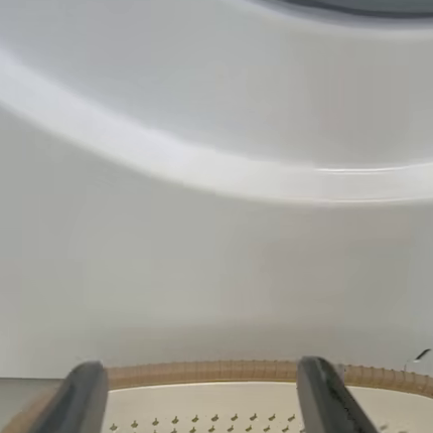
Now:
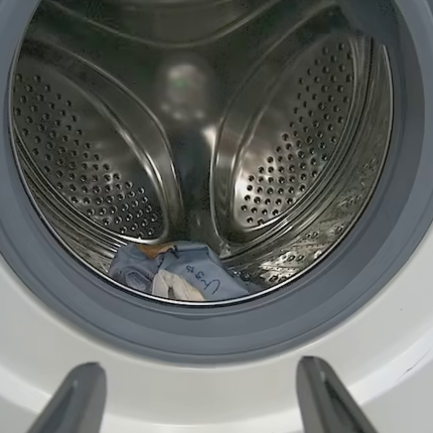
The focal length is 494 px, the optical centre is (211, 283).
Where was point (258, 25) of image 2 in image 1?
out of view
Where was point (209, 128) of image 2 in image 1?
out of view
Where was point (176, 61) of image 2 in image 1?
out of view
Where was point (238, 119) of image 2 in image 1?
out of view
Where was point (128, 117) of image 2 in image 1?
out of view
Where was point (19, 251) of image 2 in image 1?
out of view
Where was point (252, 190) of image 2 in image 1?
out of view
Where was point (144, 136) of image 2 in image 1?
out of view
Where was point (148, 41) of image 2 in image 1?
out of view
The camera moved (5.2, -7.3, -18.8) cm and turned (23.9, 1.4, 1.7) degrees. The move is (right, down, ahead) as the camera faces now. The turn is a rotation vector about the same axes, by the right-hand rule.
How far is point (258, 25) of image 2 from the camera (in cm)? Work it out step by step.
In image 1: out of view, so can't triangulate
Estimated depth: about 53.9 cm
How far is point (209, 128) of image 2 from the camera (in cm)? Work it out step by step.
In image 1: out of view, so can't triangulate
Estimated depth: about 59.8 cm
